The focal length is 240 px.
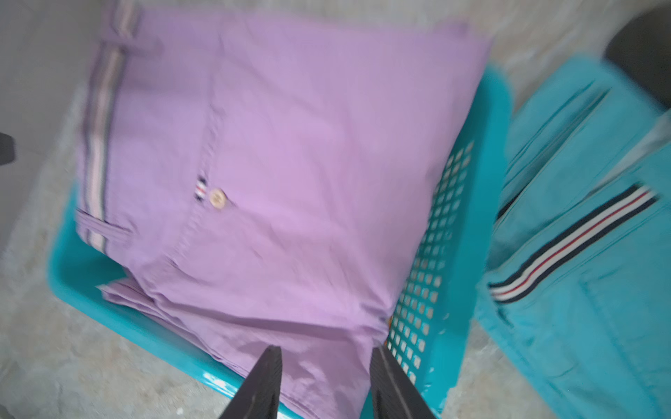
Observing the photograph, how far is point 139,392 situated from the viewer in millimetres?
296

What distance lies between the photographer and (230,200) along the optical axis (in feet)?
0.658

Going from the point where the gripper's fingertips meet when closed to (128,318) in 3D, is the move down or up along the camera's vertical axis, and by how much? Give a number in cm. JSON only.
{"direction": "down", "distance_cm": 3.2}

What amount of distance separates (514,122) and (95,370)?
580 mm

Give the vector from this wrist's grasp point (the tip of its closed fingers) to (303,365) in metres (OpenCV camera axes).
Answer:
(-0.019, 0.050, 0.073)

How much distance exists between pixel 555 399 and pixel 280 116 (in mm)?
307

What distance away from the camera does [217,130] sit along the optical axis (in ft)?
0.648

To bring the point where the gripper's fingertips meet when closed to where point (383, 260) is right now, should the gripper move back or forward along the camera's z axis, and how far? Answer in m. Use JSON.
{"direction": "forward", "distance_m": 0.072}

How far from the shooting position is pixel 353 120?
0.171m

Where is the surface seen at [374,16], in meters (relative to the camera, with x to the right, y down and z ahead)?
(0.060, -0.245, 0.311)

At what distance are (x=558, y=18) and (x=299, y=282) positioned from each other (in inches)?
14.86

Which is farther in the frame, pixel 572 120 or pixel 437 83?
pixel 572 120

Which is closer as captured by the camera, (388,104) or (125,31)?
(388,104)

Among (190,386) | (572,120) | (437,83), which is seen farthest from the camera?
(190,386)

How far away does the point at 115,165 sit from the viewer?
210mm

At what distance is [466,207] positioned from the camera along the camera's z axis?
5.82 inches

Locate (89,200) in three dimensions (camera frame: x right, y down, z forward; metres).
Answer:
(-0.220, -0.012, 0.215)

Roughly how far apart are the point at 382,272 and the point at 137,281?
0.223 meters

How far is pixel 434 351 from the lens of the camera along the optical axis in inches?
5.47

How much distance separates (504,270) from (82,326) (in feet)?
1.728

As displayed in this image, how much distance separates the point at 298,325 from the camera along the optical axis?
18.1 cm

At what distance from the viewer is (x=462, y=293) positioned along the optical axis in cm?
14.0

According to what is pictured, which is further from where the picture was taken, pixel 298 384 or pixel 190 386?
pixel 190 386

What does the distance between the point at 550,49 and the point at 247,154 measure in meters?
0.334

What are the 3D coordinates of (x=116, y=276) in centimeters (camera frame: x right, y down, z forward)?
(-22.1, 6.0, 24.4)

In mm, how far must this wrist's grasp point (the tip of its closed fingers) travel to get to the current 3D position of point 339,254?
82

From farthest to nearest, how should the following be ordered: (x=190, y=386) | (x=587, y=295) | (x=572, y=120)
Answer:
(x=190, y=386) > (x=572, y=120) > (x=587, y=295)
